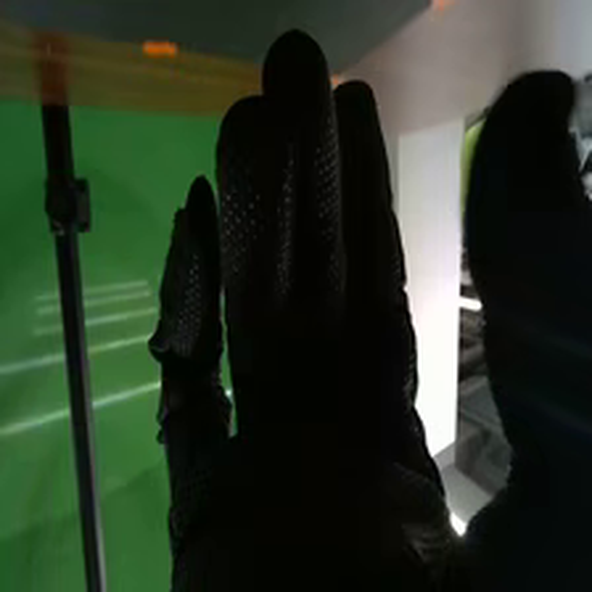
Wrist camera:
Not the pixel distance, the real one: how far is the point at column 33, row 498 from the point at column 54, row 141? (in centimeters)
110.5 centimeters
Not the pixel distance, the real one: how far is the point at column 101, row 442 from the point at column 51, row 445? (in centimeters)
16.4 centimeters
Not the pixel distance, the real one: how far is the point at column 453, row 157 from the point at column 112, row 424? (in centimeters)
240.1 centimeters
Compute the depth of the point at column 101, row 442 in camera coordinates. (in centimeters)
106.3 centimeters, roughly.
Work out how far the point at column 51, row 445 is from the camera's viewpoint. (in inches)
Around 41.0 inches.
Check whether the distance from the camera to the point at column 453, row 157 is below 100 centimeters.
no
